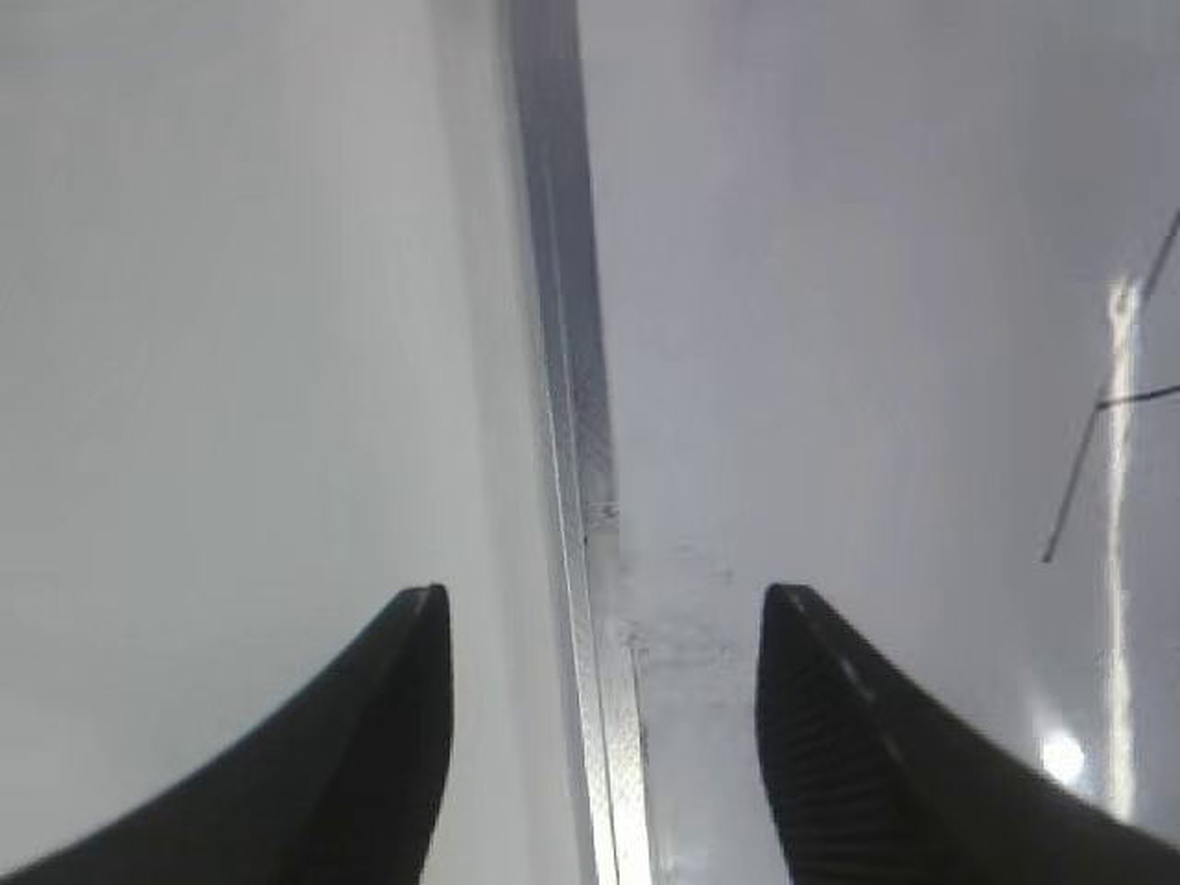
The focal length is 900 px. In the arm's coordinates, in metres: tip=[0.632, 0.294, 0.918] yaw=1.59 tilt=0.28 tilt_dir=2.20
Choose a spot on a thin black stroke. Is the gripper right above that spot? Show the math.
Thin black stroke: at (1099, 406)
Where the gripper would land: (499, 444)
Gap right in the image: about 0.173 m
Gap up in the image: about 0.004 m
Image right, in the arm's axes = (cos(yaw), sin(yaw)) = (cos(1.59), sin(1.59)) = (-0.019, 1.000)
Image up, in the arm's axes = (-sin(yaw), cos(yaw)) = (-1.000, -0.019)
Move = gap right * image right + gap up * image up = 0.173 * (-0.019, 1.000) + 0.004 * (-1.000, -0.019) = (-0.007, 0.173) m
Goal = tip + move = (0.632, 0.294) + (-0.007, 0.173) = (0.625, 0.467) m
Length of the move = sqrt((-0.007)^2 + 0.173^2) = 0.173 m
Lined up (within 0.02 m)? 0.173 >= 0.02, so no
